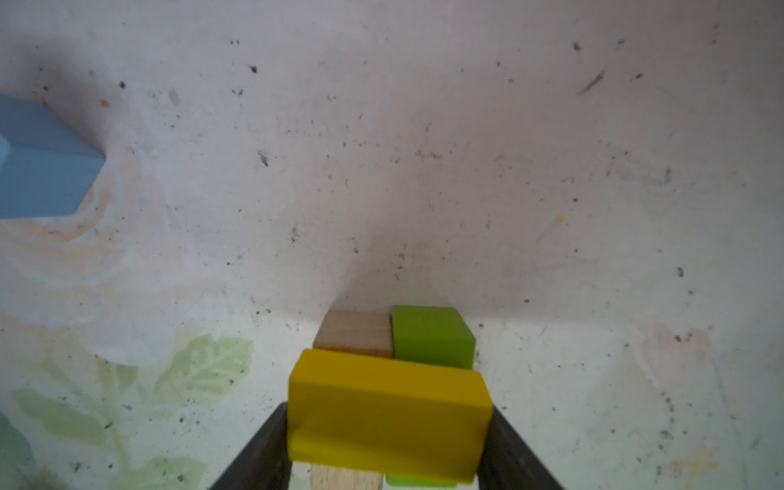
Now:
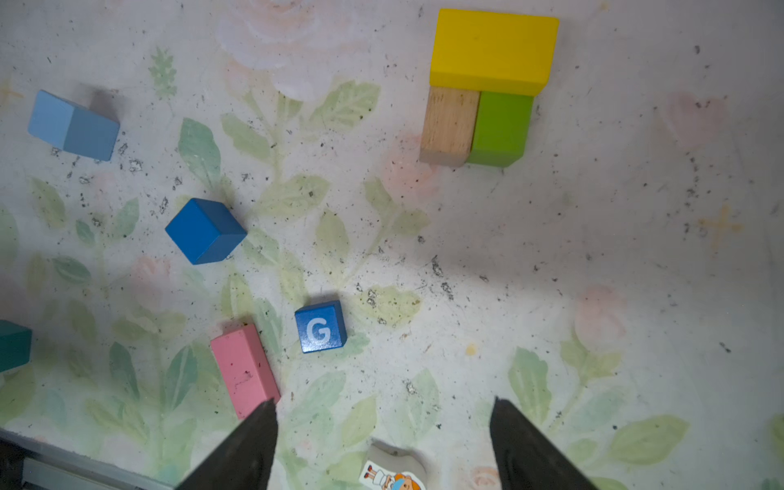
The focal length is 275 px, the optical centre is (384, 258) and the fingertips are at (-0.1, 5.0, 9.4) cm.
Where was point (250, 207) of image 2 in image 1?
out of view
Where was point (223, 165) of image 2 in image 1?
[38, 455]
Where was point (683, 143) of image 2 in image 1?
[659, 383]
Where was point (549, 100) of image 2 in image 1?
[492, 344]
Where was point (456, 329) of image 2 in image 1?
out of view
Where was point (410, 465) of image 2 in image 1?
out of view
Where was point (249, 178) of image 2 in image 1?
[84, 467]
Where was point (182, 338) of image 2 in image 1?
out of view
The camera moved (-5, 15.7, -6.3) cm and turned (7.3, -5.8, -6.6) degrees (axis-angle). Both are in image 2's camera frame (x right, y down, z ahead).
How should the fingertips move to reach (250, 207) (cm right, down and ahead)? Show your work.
In image 1: out of view, so can't triangulate
Estimated depth ≈ 20.7 cm
Right of the camera ≈ -10.1 cm
Down from the camera ≈ -3.6 cm
From the fingertips = (right, down, depth) − fingertips = (-10.1, -3.6, 20.7) − (-0.1, 5.0, 9.4) = (-10.0, -8.6, 11.3) cm
Between the fingers? no
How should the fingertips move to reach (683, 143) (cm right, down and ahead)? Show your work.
In image 1: (659, 383)
Lens distortion: small
Without the rotation = (659, 383) rotated by (-7.3, 5.8, 6.6) degrees = (727, 488)
Shift in y = 488 − 143 = 345 px
Pixels from centre = 488 − 258 = 230 px
Depth = (focal length × move down − pixels from centre × move ahead) ÷ shift = (275 × 15.7 − 230 × (-6.3)) ÷ 345 = (4317.5 − (-1449)) ÷ 345 = 5766.5 ÷ 345 = 16.7 cm
Right of the camera ≈ 18.1 cm
Down from the camera ≈ -6.6 cm
From the fingertips = (right, down, depth) − fingertips = (18.1, -6.6, 16.7) − (-0.1, 5.0, 9.4) = (18.2, -11.6, 7.3) cm
Between the fingers? no
